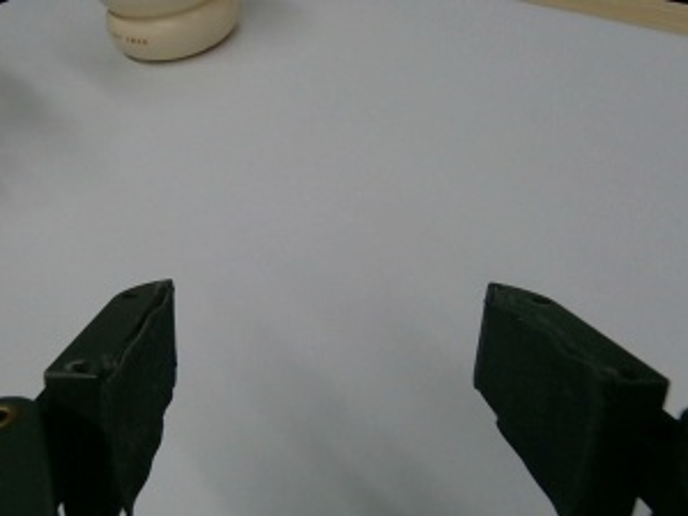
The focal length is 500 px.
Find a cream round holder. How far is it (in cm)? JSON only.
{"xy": [162, 28], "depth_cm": 35.2}
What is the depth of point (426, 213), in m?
0.24
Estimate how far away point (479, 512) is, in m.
0.15
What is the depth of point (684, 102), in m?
0.26
